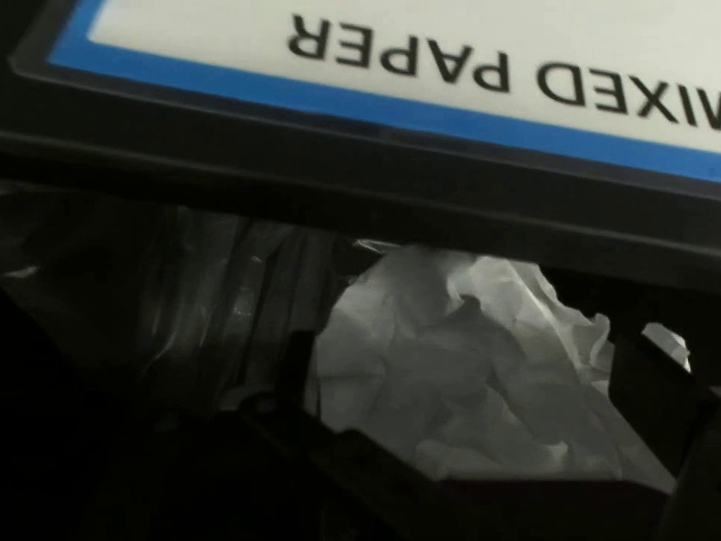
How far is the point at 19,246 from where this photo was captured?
234 millimetres

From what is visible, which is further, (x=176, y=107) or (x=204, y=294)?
(x=204, y=294)

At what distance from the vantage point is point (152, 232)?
0.361m

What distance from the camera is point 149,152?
0.455 feet

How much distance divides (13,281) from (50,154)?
14.3cm

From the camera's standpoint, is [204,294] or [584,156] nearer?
[584,156]

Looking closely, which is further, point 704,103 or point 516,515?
point 704,103

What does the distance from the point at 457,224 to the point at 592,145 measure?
1.94 inches

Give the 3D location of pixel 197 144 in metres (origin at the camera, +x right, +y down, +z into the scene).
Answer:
(-0.042, -0.032, 0.142)

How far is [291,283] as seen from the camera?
53.1 centimetres

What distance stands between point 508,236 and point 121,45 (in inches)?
4.67

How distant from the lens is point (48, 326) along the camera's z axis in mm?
291

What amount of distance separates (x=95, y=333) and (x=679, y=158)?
0.301m

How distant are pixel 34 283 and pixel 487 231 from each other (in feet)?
0.715

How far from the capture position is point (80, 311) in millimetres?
296

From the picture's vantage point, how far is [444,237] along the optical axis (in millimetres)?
150

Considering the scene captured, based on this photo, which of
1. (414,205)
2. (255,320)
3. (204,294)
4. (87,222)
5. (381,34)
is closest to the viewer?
(414,205)

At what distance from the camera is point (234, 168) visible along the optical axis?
14.0 centimetres

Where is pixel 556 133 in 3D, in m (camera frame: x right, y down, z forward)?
(0.057, -0.040, 0.159)

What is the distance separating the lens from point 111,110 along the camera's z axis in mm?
143

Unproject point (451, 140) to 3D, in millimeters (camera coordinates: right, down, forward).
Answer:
(25, -36, 153)

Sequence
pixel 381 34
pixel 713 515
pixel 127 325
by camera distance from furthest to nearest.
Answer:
1. pixel 127 325
2. pixel 381 34
3. pixel 713 515

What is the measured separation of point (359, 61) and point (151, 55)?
0.191 ft
